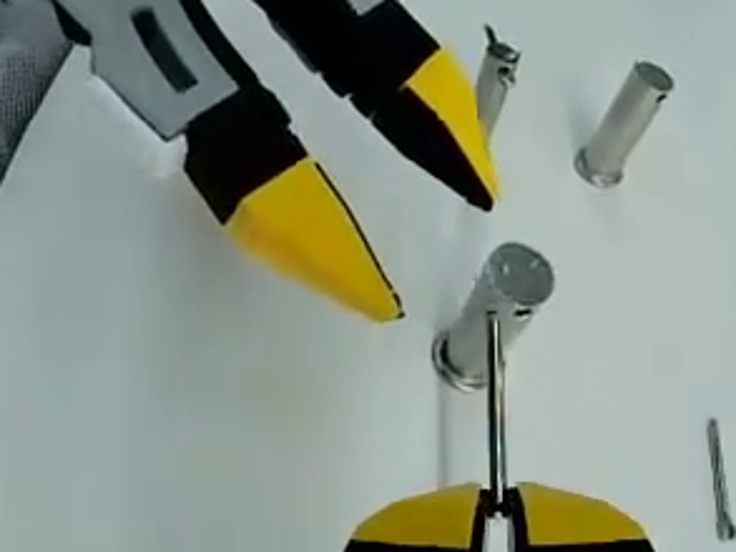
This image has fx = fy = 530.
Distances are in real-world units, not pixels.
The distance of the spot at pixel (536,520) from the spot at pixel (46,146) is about 26.8 cm.
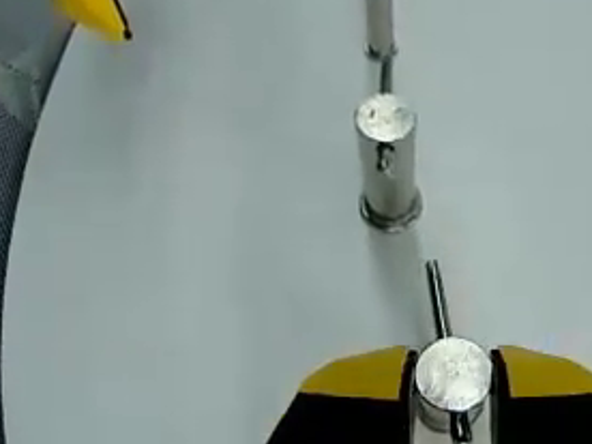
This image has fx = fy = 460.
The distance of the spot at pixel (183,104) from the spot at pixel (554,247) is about 20.7 cm.
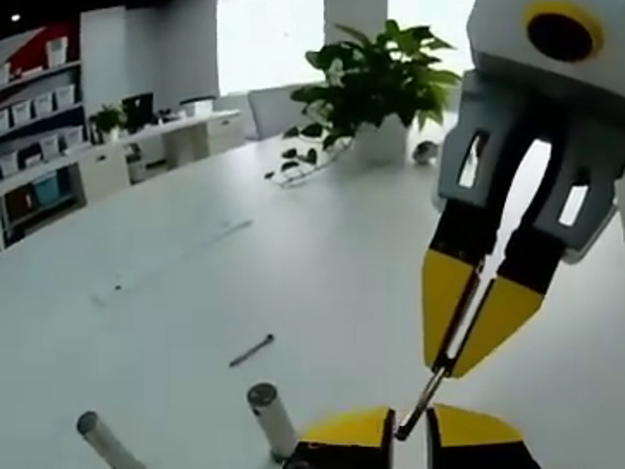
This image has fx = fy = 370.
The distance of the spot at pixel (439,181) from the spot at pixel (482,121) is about 3.3 cm.
